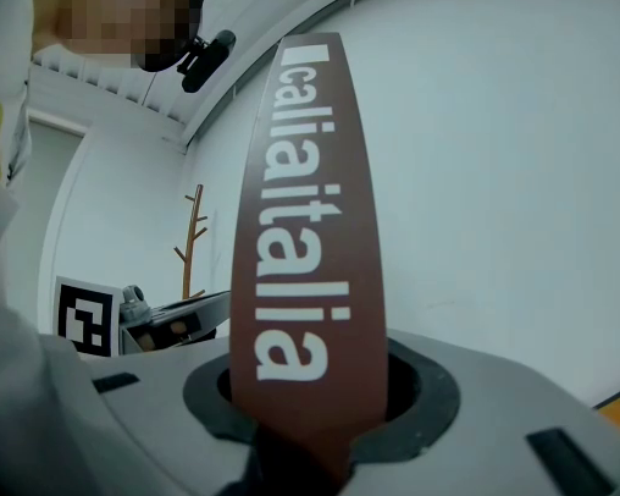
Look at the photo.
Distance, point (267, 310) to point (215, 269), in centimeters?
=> 101.0 centimeters
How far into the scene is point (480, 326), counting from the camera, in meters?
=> 0.282 meters
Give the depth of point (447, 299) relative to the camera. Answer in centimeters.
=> 33.3 centimeters
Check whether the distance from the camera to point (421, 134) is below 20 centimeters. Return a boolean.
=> False
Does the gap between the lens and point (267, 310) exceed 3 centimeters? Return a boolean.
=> True
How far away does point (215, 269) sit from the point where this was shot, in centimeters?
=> 94.1 centimeters
